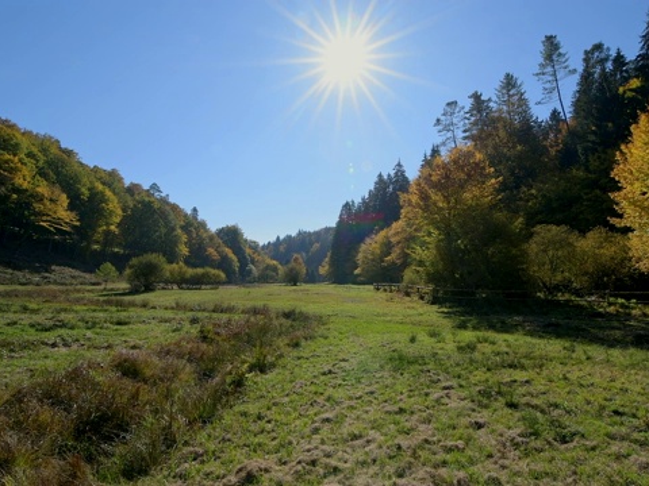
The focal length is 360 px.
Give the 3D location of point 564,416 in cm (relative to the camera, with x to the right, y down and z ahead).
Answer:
(525, 378, 737)

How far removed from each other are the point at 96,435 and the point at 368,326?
15414 mm

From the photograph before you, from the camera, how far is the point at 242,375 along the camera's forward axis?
42.3 feet

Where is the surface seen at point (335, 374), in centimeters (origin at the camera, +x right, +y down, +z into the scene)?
(47, 461, 1250)

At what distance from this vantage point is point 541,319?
22.6 metres

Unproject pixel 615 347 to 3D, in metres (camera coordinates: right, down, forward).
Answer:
(12.04, 4.31, 13.77)

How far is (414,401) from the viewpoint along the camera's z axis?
9.20 m

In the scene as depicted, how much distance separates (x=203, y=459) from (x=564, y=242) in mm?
32646

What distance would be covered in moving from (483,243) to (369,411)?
91.3ft

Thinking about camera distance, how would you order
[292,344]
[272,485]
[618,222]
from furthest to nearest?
1. [618,222]
2. [292,344]
3. [272,485]

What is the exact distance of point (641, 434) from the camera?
6.36 m

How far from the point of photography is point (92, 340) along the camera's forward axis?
57.2 feet

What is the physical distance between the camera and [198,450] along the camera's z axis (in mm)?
7955

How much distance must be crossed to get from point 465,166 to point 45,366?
3559 cm

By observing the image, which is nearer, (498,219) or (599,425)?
(599,425)

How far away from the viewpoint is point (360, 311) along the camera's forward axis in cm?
3034

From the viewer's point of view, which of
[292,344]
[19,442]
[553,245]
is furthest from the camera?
[553,245]

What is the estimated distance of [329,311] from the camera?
30.6m

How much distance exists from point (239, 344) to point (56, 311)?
17.5 metres

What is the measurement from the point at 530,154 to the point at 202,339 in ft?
176

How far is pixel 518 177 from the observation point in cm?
5172

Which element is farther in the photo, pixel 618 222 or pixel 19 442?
pixel 618 222

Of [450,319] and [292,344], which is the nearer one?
[292,344]
